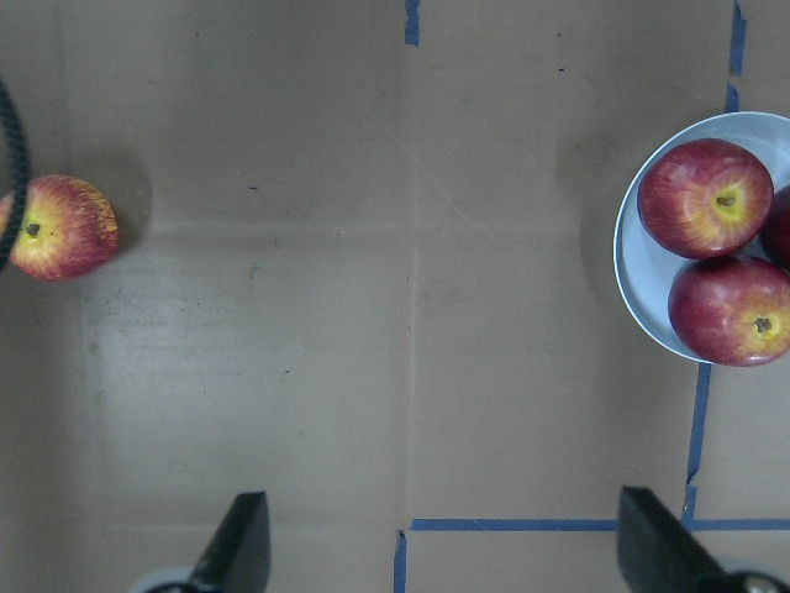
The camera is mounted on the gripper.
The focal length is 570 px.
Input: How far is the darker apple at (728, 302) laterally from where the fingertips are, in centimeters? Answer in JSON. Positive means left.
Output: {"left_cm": -20.5}
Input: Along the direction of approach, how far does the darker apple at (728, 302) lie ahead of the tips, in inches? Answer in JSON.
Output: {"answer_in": 8.8}
